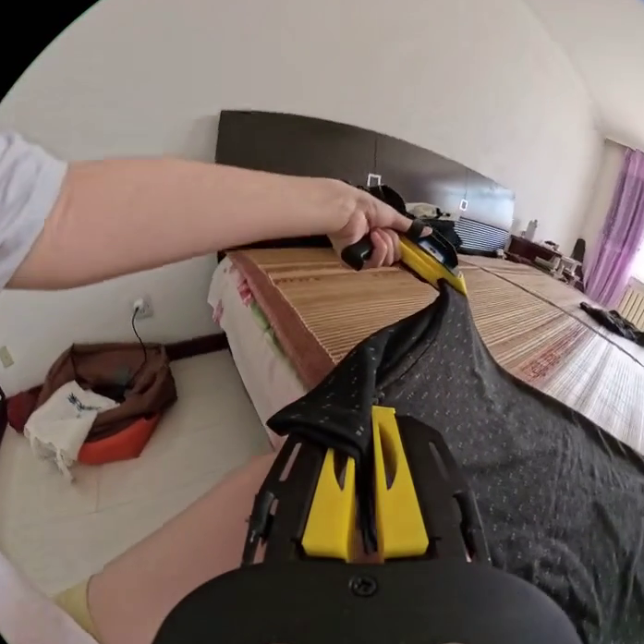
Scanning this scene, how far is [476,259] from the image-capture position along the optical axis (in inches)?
59.13

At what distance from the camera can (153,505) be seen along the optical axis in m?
0.69

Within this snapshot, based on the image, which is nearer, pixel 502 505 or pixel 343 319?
pixel 502 505

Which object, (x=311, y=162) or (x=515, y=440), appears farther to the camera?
(x=311, y=162)

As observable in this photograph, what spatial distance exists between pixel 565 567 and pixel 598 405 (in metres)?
0.42

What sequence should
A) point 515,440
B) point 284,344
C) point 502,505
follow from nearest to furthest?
point 502,505, point 515,440, point 284,344

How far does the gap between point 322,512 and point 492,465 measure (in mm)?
296

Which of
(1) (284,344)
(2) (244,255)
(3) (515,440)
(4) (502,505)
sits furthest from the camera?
(2) (244,255)

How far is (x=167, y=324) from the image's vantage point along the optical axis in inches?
52.57

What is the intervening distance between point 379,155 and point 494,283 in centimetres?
86.1

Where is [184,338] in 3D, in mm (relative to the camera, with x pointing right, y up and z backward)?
(-790, -65, -1413)

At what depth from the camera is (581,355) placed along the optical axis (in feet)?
1.70

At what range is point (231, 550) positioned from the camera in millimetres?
171

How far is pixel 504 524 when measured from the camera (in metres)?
0.17

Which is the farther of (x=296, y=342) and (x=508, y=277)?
(x=508, y=277)

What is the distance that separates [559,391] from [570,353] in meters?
0.26

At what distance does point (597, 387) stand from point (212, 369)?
161.5 centimetres

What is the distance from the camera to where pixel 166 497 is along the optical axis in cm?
72.7

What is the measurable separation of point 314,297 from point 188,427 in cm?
84.2

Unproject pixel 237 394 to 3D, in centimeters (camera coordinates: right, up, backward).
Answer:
(-41.7, -33.3, -121.6)

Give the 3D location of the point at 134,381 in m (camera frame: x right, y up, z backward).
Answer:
(-0.949, -0.240, -1.121)

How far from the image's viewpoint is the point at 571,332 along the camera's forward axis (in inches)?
25.49

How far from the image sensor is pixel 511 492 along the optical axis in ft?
0.68
